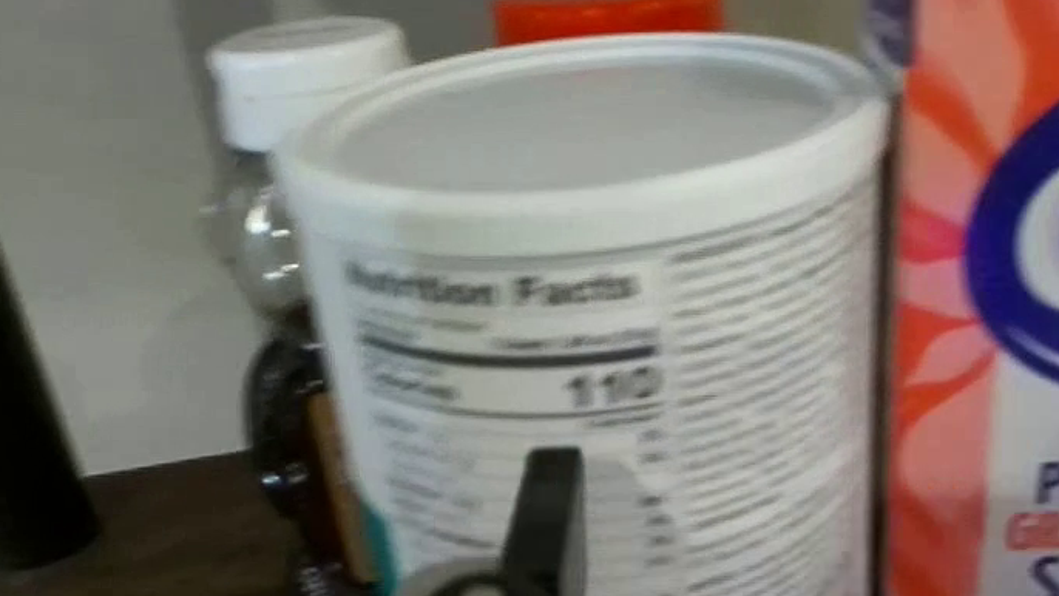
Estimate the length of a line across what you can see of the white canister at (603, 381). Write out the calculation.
Real span ≈ 9.1 cm
Edge pixels: (326, 371), (872, 391)
Span in the image = √((872 − 326)² + (391 − 371)²) = 546 px
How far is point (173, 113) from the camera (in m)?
0.43
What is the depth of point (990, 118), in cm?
18.1
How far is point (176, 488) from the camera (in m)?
0.36
